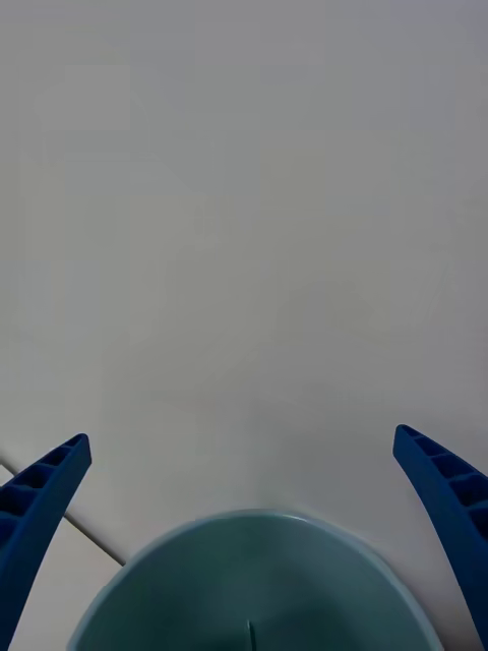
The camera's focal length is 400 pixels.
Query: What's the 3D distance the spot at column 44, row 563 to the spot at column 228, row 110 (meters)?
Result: It's about 0.517 meters.
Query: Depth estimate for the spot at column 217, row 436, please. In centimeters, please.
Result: Roughly 25.4 centimeters.
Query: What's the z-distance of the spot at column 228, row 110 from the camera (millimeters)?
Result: About 169 millimeters.
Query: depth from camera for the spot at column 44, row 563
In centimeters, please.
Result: Somewhere near 45.9 centimeters.
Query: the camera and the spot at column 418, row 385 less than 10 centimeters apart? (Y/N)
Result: N
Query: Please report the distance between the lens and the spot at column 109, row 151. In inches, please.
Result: Approximately 8.6 inches.
